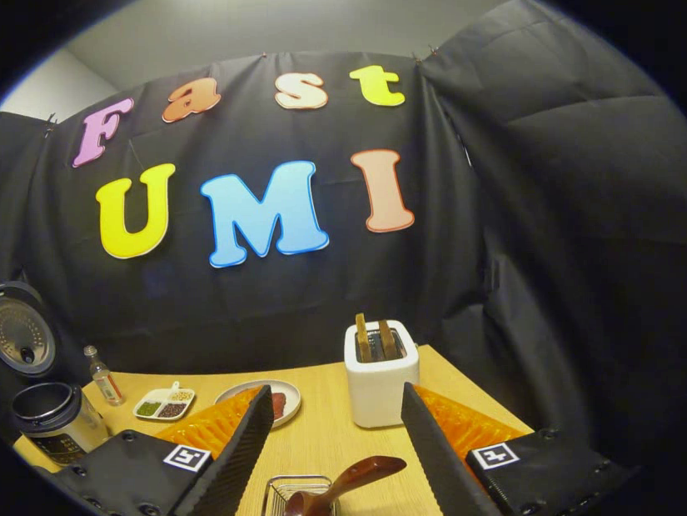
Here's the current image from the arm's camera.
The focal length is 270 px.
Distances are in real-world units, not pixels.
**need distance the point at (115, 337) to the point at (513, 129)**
1.503 m

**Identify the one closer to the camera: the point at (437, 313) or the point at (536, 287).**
the point at (536, 287)

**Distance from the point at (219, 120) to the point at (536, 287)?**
1.181 m

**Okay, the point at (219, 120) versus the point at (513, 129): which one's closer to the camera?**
the point at (513, 129)

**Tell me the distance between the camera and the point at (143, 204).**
0.675 m

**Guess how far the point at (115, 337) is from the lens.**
0.627 m

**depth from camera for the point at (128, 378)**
0.593 m

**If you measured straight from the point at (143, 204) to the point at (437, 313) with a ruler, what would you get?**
1.075 m

